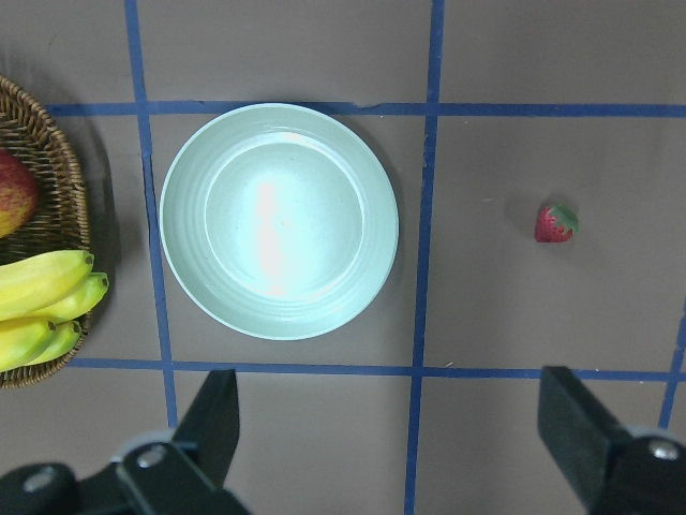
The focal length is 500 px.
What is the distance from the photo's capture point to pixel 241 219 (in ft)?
1.406

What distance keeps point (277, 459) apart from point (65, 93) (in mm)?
386

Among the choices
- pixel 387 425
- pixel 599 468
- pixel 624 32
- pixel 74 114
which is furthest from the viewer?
pixel 387 425

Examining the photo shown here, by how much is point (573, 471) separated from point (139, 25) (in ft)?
1.388

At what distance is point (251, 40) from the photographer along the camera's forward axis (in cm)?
39.5

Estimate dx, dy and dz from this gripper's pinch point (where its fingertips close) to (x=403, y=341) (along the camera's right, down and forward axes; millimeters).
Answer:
(36, 41, 304)

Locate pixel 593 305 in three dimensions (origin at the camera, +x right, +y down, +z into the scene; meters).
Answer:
(0.215, 0.044, 0.446)

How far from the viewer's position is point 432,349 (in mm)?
464

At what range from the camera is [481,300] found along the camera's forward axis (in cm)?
44.9

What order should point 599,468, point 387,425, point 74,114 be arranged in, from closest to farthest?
point 599,468 < point 74,114 < point 387,425

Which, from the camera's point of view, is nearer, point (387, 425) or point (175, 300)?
point (175, 300)

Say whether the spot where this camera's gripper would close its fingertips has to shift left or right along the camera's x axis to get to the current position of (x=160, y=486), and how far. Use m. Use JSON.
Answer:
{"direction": "left", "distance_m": 0.045}

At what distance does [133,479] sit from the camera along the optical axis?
92 mm

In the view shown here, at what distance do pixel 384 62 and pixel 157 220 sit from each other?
0.235 m

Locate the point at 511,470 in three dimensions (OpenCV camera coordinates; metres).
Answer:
(0.160, 0.214, 0.499)

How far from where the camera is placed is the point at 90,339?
47.4cm

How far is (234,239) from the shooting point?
17.07 inches

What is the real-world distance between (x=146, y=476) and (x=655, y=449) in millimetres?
98

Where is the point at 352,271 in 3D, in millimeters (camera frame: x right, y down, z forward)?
(0, 14, 435)

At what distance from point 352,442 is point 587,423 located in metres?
0.413

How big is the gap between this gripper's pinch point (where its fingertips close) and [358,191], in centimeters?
27.4

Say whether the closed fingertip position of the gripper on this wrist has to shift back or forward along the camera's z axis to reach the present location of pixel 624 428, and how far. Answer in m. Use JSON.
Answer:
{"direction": "back", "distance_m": 0.049}

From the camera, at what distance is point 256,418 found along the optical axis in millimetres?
492

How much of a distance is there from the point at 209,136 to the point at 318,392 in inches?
9.98

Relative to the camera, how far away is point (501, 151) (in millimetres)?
411

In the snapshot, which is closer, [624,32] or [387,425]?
[624,32]

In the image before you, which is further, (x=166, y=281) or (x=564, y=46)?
(x=166, y=281)
